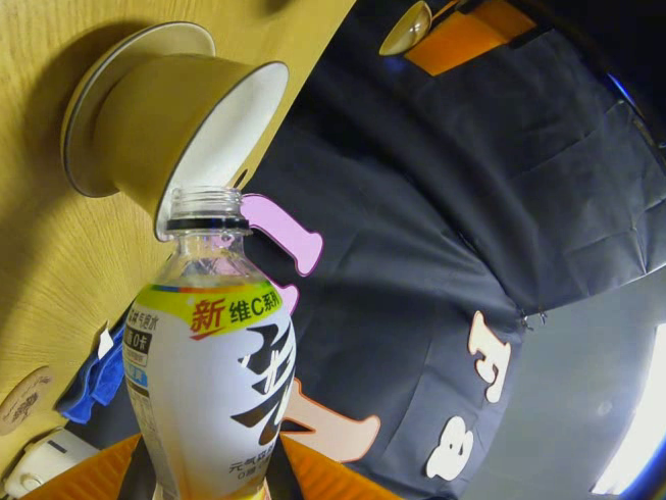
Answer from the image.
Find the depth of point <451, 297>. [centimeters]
approximately 95.8cm
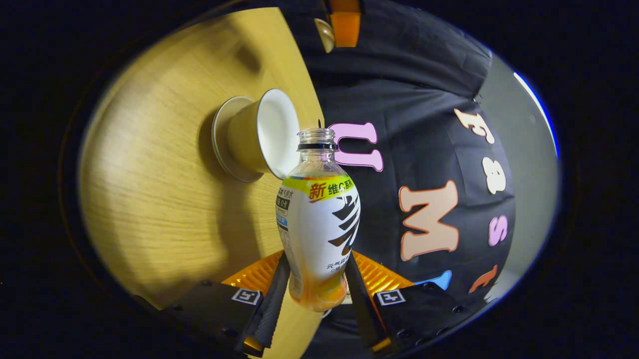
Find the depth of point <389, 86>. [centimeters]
approximately 70.7cm
